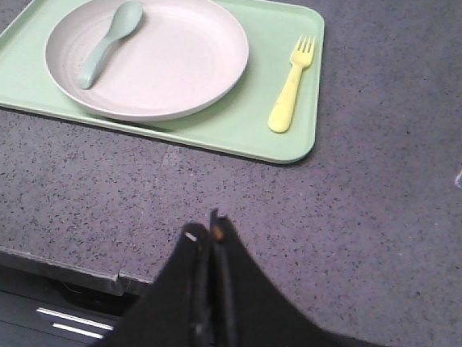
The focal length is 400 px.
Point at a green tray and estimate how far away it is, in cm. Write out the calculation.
Location: (8, 76)
Edge pixels: (2, 32), (318, 90)
Span in pixels = sqrt((318 - 2)**2 + (90 - 32)**2) = 321 px
Real span ~ 37.9 cm
Distance from the camera = focal length * real span / span in pixels = 400 * 37.9 / 321 = 47.2 cm
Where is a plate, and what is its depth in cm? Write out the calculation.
Location: (184, 57)
Edge pixels: (45, 55), (247, 55)
Span in pixels = 247 - 45 = 202 px
Real span ~ 22.1 cm
Distance from the camera = focal length * real span / span in pixels = 400 * 22.1 / 202 = 43.8 cm
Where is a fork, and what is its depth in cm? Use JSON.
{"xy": [301, 57], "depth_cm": 47.7}
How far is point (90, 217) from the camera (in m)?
0.34
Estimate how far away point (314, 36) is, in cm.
50.9
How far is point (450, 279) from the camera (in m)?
0.32
